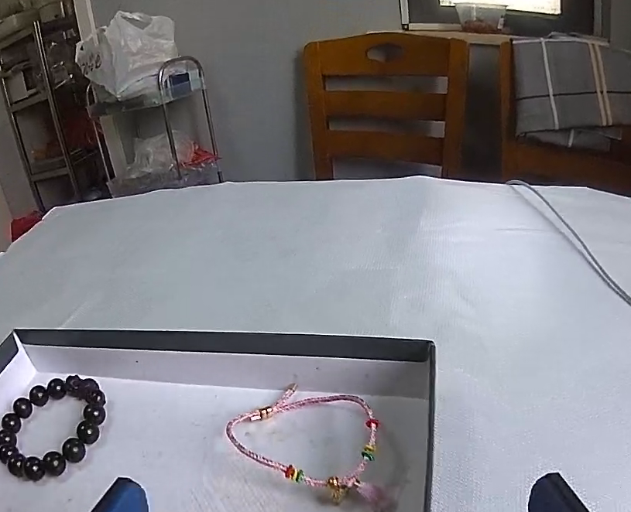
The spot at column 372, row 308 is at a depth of 339 mm.
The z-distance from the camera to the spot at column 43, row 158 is 2313 mm.
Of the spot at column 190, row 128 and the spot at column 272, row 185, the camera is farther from the spot at column 190, row 128.
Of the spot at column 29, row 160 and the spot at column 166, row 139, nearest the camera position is the spot at column 166, row 139.
